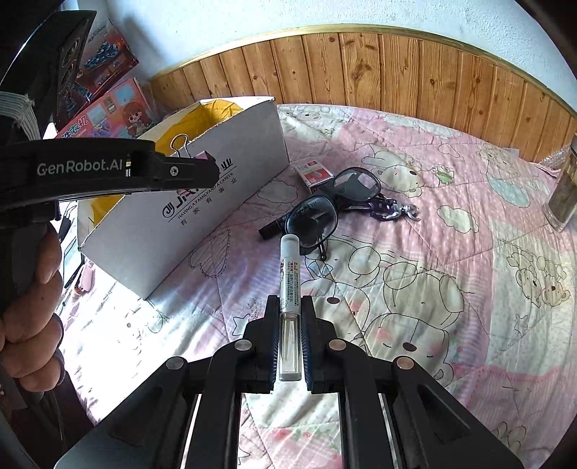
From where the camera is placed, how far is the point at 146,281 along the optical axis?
0.234 metres

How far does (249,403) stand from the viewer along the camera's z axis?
0.513 feet

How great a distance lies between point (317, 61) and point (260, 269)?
1.679 feet

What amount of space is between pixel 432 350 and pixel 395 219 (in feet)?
0.515

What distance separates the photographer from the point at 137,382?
173mm

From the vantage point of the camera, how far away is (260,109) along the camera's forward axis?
24.9 cm

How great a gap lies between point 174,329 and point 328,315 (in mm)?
168

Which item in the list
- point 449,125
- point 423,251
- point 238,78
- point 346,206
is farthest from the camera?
point 238,78

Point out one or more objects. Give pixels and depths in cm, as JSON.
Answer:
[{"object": "white pen-like tube", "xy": [289, 274], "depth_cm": 12.4}, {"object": "red staple box", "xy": [313, 175], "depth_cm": 28.8}, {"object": "black marker", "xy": [271, 229], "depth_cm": 26.2}, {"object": "purple key clasp", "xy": [391, 211], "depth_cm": 24.6}]

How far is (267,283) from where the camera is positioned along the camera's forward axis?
22.9 centimetres

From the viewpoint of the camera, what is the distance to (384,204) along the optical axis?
249mm

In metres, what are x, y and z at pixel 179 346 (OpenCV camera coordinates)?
(-0.116, 0.108, 0.198)

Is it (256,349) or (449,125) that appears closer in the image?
(256,349)

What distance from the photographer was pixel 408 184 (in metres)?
0.278

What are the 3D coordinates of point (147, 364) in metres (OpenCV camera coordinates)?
(-0.160, 0.137, 0.187)

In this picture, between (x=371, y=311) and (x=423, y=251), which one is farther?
(x=423, y=251)

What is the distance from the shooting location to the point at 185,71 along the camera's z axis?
21.11 inches

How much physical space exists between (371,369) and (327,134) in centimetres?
42.2
